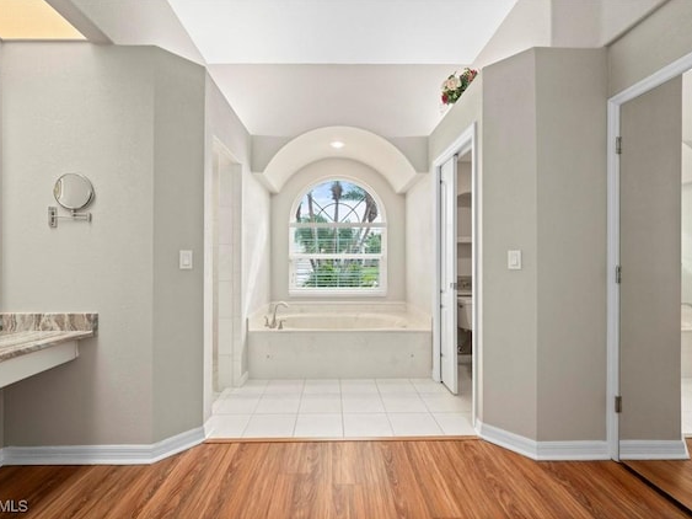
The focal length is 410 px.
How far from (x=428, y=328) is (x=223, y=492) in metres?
2.63

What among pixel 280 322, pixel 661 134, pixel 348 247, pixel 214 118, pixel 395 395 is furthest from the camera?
pixel 348 247

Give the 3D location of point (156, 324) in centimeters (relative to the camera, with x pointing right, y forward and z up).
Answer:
(-115, 245, -39)

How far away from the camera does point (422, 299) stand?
4.85 meters

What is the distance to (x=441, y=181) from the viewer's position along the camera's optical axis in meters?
4.01

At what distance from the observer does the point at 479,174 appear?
281 cm

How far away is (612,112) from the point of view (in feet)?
8.23

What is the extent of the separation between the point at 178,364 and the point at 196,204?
40.5 inches

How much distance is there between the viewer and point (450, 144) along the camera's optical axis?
3522 mm

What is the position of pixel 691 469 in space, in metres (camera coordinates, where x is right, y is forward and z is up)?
(1.69, 2.04, -1.03)

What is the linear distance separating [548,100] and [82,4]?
269cm

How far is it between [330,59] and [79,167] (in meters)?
2.94

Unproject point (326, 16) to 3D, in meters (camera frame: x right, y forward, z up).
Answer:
(-0.18, 3.76, 2.24)

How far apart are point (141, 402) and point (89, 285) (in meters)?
0.77

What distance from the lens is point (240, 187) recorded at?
3841 mm

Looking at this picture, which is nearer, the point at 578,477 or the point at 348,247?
the point at 578,477

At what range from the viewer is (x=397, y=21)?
3.83m

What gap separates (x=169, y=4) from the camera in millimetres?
3475

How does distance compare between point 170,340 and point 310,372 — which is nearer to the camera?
point 170,340

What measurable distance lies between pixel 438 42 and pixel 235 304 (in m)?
3.30

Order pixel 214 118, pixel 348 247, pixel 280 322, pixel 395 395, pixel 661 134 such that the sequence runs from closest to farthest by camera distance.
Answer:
pixel 661 134
pixel 214 118
pixel 395 395
pixel 280 322
pixel 348 247

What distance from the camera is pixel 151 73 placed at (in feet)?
7.98
